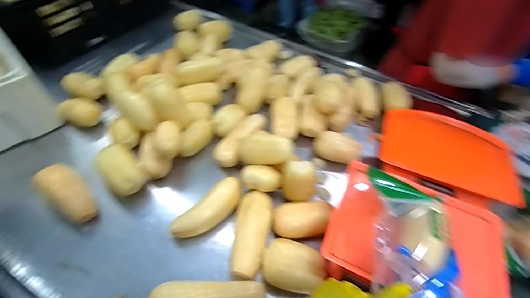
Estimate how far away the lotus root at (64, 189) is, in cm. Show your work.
Endpoints: (43, 168), (94, 217)
Actual size ≈ 16.2 cm
Size in the image = √((94 - 43)² + (217 - 168)²) = 71 px
Focal length ≈ 260 px
Depth = focal length · actual size / size in the image = 260 · 16.2 / 71 = 59.3 cm
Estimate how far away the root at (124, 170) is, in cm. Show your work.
Endpoints: (106, 146), (133, 194)
Actual size ≈ 13.4 cm
Size in the image = √((133 - 106)² + (194 - 146)²) = 55 px
Depth = focal length · actual size / size in the image = 260 · 13.4 / 55 = 63.3 cm
